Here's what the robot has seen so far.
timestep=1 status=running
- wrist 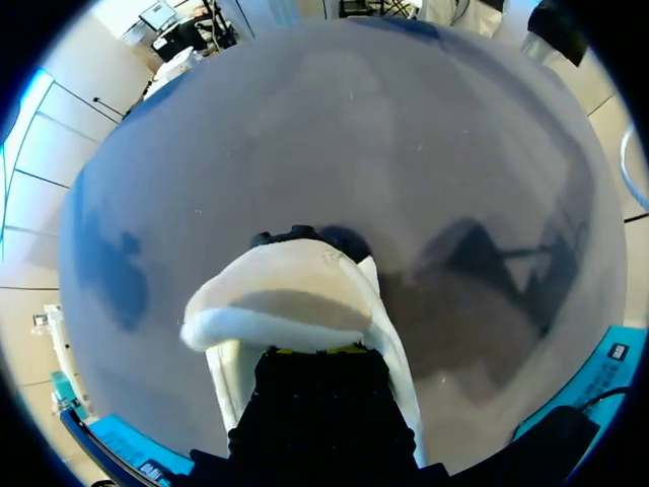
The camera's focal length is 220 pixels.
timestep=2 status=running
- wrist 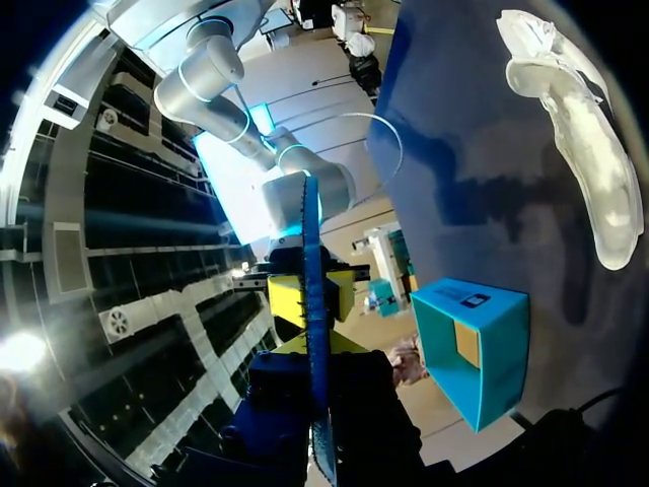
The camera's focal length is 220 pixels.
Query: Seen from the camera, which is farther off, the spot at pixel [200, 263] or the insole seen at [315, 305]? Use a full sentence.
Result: In terms of distance to the camera, between the spot at pixel [200, 263] and the insole seen at [315, 305] the larger belongs to the spot at pixel [200, 263].
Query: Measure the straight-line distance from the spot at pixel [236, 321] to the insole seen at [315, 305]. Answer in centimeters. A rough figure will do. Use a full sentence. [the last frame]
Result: The insole seen at [315, 305] lies at a distance from the spot at pixel [236, 321] of about 588 centimeters.
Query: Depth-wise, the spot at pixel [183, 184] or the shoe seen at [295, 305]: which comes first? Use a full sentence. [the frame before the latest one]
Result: Between the spot at pixel [183, 184] and the shoe seen at [295, 305], the one more in the foreground is the shoe seen at [295, 305].
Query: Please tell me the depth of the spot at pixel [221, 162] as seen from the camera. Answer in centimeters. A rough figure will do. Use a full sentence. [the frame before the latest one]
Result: The distance between the lens and the spot at pixel [221, 162] is 18 centimeters.
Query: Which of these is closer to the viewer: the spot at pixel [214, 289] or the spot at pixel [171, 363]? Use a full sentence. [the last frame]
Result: Of the spot at pixel [214, 289] and the spot at pixel [171, 363], nearest the camera position is the spot at pixel [171, 363].
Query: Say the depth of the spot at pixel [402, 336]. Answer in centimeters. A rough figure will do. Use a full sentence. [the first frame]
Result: By my estimate, the spot at pixel [402, 336] is 15 centimeters from the camera.
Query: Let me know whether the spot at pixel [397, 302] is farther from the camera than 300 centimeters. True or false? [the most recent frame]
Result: False.
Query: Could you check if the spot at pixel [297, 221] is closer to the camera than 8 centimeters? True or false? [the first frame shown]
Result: False.
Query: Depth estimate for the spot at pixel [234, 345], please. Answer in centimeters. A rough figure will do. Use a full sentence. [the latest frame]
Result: The range from the camera to the spot at pixel [234, 345] is 473 centimeters.
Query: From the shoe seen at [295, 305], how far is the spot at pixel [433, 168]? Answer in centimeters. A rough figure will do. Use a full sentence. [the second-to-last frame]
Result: The real-world distance between the shoe seen at [295, 305] and the spot at pixel [433, 168] is approximately 16 centimeters.
